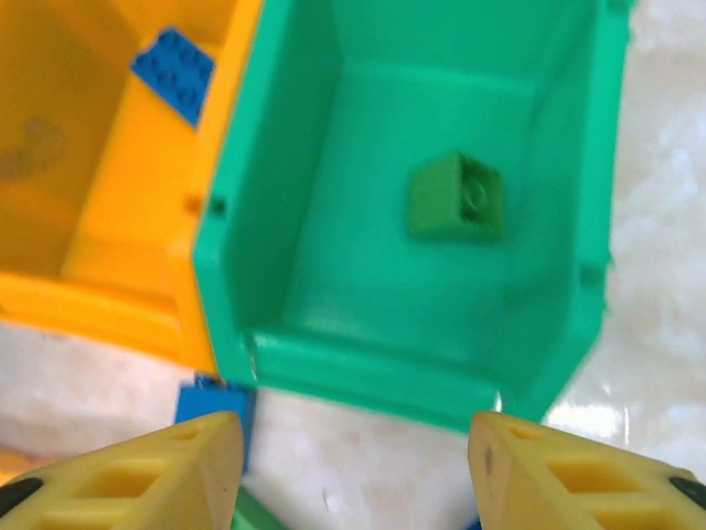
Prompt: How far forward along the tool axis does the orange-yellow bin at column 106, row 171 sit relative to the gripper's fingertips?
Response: 6.4 inches from the fingertips.

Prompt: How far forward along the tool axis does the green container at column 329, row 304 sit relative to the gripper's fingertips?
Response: 4.2 inches from the fingertips.

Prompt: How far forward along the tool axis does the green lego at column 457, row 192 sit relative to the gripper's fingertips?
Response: 4.2 inches from the fingertips.

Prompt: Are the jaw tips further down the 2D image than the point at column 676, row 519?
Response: No.

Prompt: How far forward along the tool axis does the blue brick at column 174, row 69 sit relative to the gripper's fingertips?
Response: 6.8 inches from the fingertips.

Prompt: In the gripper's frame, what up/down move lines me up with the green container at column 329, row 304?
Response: Shift 1.2 inches down.

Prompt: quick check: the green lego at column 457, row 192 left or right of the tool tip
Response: Right, judging by the image.

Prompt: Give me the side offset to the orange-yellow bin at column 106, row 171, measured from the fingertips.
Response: About 5.2 inches to the left.

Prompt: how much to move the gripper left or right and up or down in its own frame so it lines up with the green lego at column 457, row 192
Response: Shift 1.7 inches to the right and 0.9 inches up.

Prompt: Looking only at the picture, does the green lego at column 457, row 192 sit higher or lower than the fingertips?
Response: In the picture, the green lego at column 457, row 192 appears higher than the fingertips.

